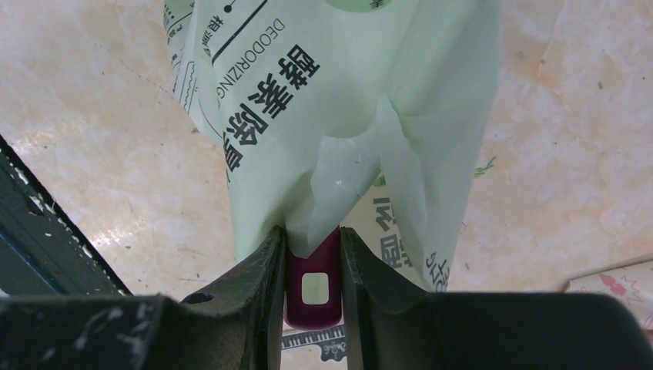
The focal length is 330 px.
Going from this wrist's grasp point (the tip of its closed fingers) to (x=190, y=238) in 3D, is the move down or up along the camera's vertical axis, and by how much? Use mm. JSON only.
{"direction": "down", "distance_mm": 32}

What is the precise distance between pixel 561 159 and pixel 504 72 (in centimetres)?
10.3

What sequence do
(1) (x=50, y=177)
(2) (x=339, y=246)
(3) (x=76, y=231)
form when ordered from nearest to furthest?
(2) (x=339, y=246)
(1) (x=50, y=177)
(3) (x=76, y=231)

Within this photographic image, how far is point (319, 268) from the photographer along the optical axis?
12.4 cm

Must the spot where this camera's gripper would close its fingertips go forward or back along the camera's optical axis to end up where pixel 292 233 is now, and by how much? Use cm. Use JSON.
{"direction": "back", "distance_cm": 2.7}

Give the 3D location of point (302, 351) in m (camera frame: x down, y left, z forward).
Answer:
(0.202, 0.030, 0.409)

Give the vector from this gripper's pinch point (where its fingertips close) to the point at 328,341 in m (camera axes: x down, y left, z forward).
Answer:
(0.158, -0.006, 0.237)

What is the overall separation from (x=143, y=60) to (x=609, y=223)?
454 millimetres

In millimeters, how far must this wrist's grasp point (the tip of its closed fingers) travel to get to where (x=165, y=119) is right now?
207

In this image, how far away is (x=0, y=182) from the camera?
31.0cm

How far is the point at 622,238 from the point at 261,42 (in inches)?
15.94

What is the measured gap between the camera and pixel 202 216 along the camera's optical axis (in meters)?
0.327

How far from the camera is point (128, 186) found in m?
0.314

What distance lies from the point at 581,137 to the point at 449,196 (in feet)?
0.835

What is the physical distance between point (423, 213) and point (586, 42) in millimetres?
253

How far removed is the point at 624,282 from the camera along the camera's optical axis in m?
0.335

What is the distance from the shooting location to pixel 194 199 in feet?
1.046

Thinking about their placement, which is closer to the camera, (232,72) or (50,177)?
(232,72)

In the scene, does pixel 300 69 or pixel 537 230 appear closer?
pixel 300 69

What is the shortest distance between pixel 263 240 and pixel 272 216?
11 mm

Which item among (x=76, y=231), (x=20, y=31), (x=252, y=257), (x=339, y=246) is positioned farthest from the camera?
(x=76, y=231)

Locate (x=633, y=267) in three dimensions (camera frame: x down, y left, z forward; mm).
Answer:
(83, -317, 341)

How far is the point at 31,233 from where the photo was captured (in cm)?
33.4

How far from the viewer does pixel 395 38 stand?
0.108m

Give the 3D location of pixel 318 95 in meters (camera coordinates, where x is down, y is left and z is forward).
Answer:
(-0.030, 0.003, 0.110)

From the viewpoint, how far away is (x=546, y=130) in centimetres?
28.7

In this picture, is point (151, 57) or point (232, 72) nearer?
point (232, 72)
